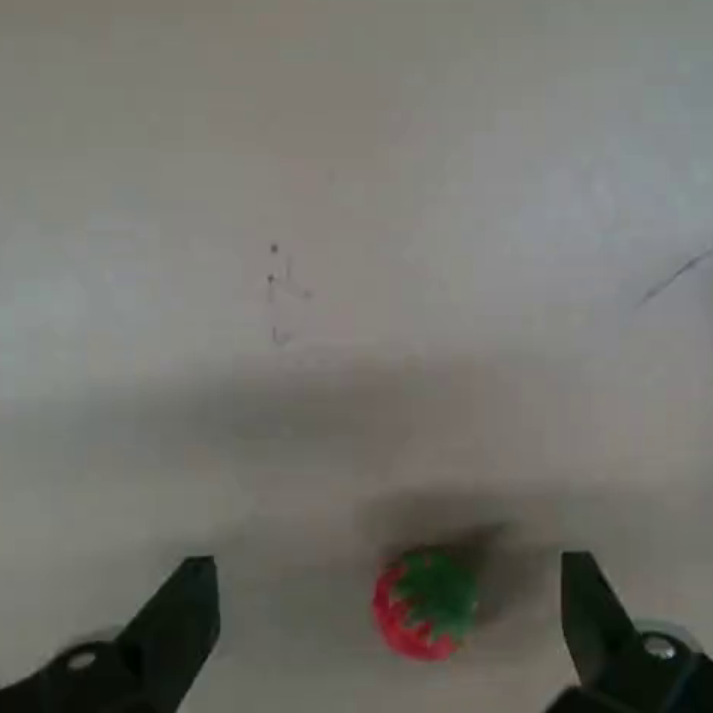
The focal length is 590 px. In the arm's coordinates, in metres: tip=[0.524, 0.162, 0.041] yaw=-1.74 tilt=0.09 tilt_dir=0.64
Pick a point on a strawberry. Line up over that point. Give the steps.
Strawberry: at (427, 605)
Where the gripper would land: (408, 514)
Error right in the image ≈ 0.008 m
Error up in the image ≈ -0.021 m
Image right, in the arm's axes = (cos(yaw), sin(yaw)) = (cos(-1.74), sin(-1.74)) = (-0.168, -0.986)
Image up, in the arm's axes = (-sin(yaw), cos(yaw)) = (0.986, -0.168)
Move = error right * image right + error up * image up = 0.008 * (-0.168, -0.986) + (-0.021) * (0.986, -0.168) = (-0.022, -0.004) m
Target = tip + move = (0.524, 0.162) + (-0.022, -0.004) = (0.502, 0.158) m
Length of the move = sqrt((-0.022)^2 + (-0.004)^2) = 0.022 m
Already lined up (within 0.02 m)? 0.022 >= 0.02, so no
